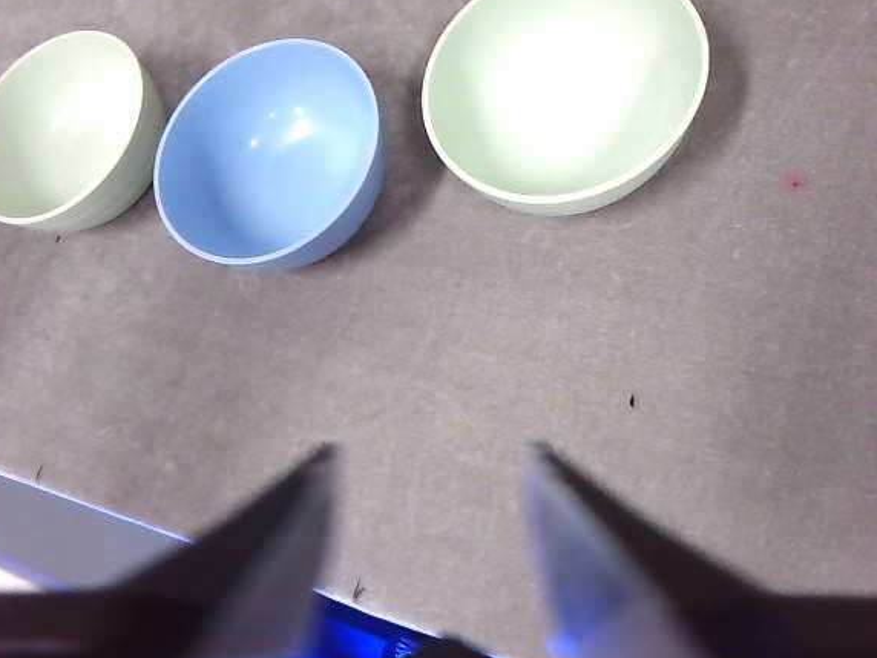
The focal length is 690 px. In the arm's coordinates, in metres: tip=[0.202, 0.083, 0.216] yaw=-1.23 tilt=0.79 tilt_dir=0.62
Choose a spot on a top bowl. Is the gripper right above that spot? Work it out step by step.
Top bowl: at (564, 82)
Spot straight below the gripper: (554, 546)
Offset right in the picture: about 0.022 m
Offset up in the picture: about 0.252 m
Picture right, in the arm's axes = (cos(yaw), sin(yaw)) = (cos(-1.23), sin(-1.23)) = (0.334, -0.942)
Picture up, in the arm's axes = (-sin(yaw), cos(yaw)) = (0.942, 0.334)
Move = offset right * picture right + offset up * picture up = 0.022 * (0.334, -0.942) + 0.252 * (0.942, 0.334) = (0.245, 0.063) m
New position = tip + move = (0.202, 0.083) + (0.245, 0.063) = (0.447, 0.146) m
Length of the move = sqrt(0.245^2 + 0.063^2) = 0.253 m
Lined up (within 0.02 m)? 0.253 >= 0.02, so no
